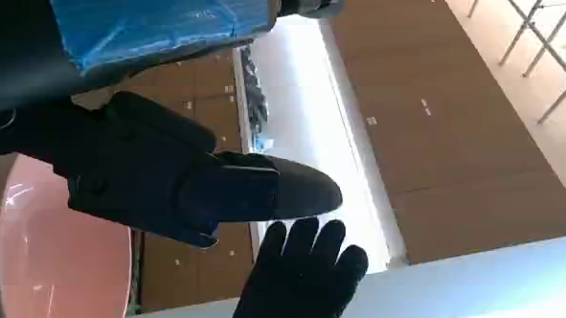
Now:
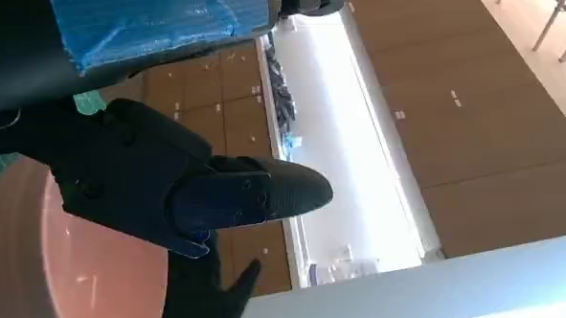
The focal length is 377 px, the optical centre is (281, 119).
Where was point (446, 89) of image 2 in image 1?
[417, 98]
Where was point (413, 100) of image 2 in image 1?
[384, 106]
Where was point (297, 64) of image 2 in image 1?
[272, 66]
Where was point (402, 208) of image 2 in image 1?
[370, 213]
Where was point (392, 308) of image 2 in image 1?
[356, 314]
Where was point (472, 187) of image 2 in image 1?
[438, 194]
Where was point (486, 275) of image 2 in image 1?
[450, 281]
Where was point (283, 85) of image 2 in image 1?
[257, 86]
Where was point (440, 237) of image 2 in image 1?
[406, 243]
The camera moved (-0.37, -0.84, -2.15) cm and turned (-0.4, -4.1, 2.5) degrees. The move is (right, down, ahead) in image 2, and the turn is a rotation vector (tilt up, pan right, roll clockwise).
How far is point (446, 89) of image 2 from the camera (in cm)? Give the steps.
Same point in image 1: (417, 98)
Lens distortion: small
With the camera's turn undone = (417, 98) rotated by (0.4, 4.1, -2.5) degrees = (447, 88)
Shift in x = 447 - 446 = 1 px, too small to triangulate
Depth ≈ 234.2 cm
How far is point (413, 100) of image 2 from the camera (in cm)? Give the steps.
Same point in image 1: (384, 106)
Lens distortion: small
With the camera's turn undone = (384, 106) rotated by (0.4, 4.1, -2.5) degrees = (413, 98)
Shift in y = 98 - 100 = -2 px, too small to triangulate
Depth ≈ 235.2 cm
